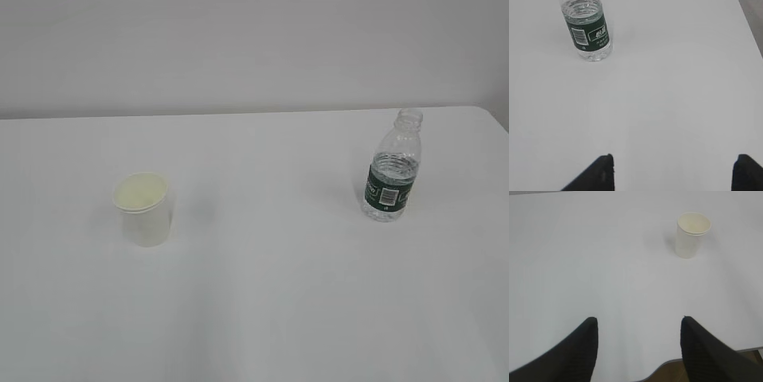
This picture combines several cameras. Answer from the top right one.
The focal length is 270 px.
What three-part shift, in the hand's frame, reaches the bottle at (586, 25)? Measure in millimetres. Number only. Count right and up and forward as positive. [-122, 16, 325]
